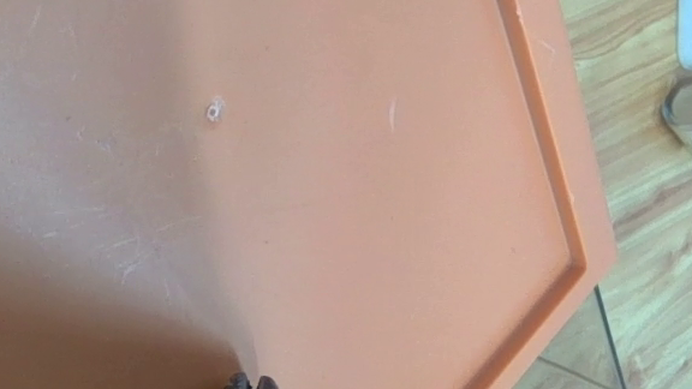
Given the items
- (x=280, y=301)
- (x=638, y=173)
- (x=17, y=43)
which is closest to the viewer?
(x=17, y=43)

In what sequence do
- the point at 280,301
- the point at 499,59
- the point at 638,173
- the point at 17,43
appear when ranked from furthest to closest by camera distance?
the point at 638,173, the point at 499,59, the point at 280,301, the point at 17,43

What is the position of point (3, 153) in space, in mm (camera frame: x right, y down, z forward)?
(-49, -6, 107)

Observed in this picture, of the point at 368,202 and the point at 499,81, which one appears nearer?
the point at 368,202

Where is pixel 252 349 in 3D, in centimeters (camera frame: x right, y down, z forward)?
(-1.8, 3.0, 14.7)

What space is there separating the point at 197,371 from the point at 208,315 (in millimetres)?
11

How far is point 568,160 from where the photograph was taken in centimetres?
20.3

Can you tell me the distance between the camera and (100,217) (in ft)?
0.394

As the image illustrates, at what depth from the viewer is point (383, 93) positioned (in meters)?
0.159

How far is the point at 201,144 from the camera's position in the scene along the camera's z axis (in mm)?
131

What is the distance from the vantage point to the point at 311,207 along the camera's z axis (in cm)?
15.1

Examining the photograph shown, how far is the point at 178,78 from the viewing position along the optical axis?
0.413 feet

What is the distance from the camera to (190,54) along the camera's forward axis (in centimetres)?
12.7

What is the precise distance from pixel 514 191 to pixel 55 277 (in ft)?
0.386

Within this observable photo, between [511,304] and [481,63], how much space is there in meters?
0.065

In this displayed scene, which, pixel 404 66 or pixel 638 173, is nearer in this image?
pixel 404 66

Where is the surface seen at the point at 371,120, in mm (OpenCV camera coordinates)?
(4, -14, 158)

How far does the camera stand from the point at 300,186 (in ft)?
0.487

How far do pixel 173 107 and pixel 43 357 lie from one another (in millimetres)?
45

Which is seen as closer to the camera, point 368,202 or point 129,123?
point 129,123

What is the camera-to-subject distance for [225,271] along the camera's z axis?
0.139 meters

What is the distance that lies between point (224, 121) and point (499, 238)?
0.088 m

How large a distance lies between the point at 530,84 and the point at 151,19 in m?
0.097
